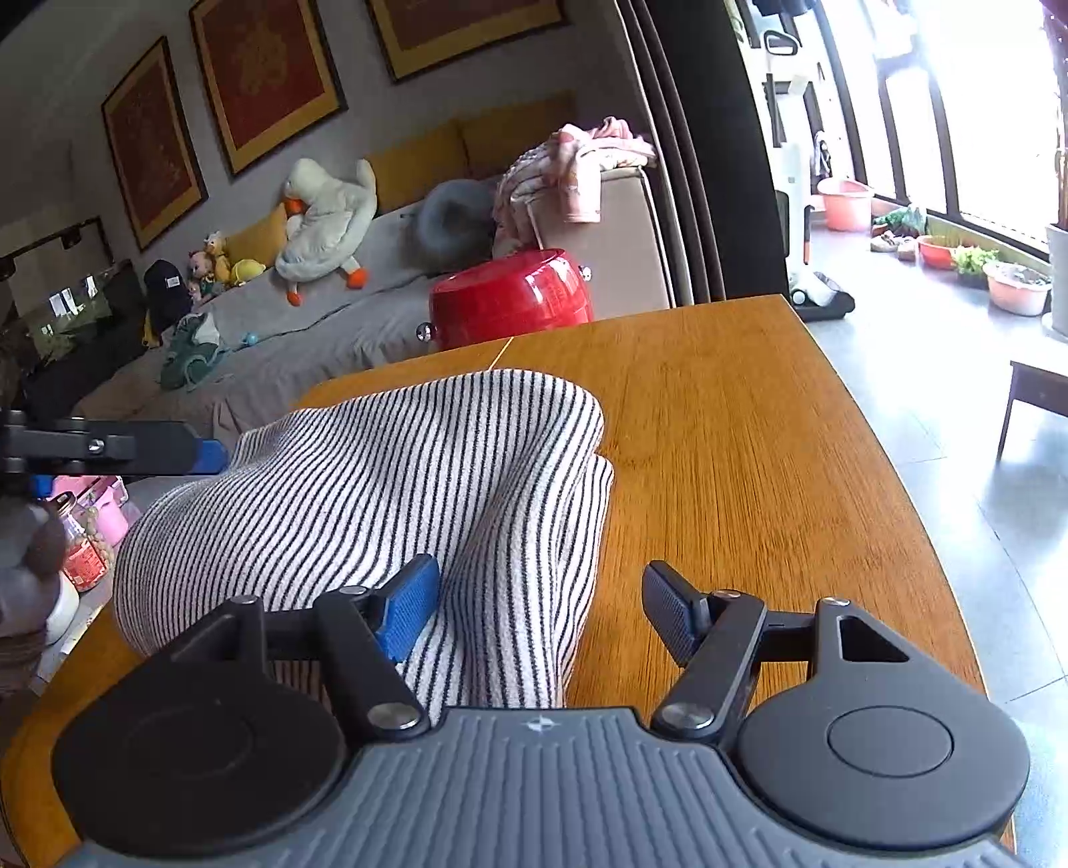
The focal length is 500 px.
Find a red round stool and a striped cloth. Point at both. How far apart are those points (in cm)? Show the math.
Red round stool: at (532, 290), depth ≈ 67.7 cm
Striped cloth: at (480, 471), depth ≈ 15.9 cm
Gap across the image ≈ 23.4 cm
Depth gap = 67.7 - 15.9 = 51.8 cm
Straight-line distance = √(gap across the image² + depth gap²) = √(23.4² + 51.8²) = 56.8 cm
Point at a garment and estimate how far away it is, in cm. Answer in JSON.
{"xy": [573, 161], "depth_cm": 79.4}
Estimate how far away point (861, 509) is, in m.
0.178
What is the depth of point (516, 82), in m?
1.364
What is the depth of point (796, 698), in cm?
5.6
